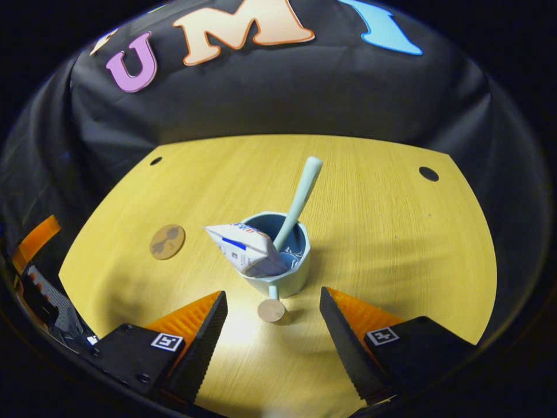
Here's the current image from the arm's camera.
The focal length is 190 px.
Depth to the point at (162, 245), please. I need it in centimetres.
30.9

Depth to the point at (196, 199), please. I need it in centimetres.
39.5

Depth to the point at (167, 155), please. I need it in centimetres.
61.3

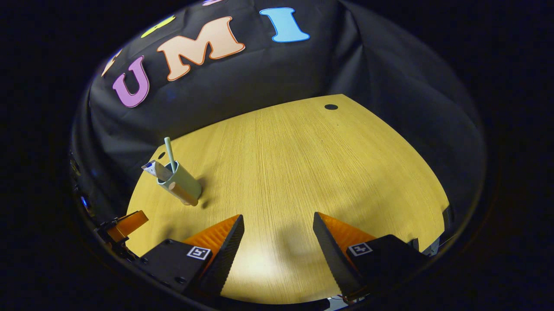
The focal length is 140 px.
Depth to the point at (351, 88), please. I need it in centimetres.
59.4

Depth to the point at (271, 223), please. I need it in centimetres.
25.7

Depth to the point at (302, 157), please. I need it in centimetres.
37.2

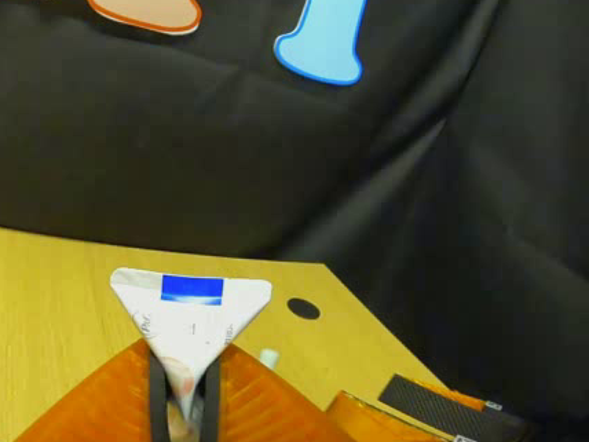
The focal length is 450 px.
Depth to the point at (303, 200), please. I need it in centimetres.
75.0

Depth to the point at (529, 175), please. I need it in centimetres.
75.6

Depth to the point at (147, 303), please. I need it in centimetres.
13.6

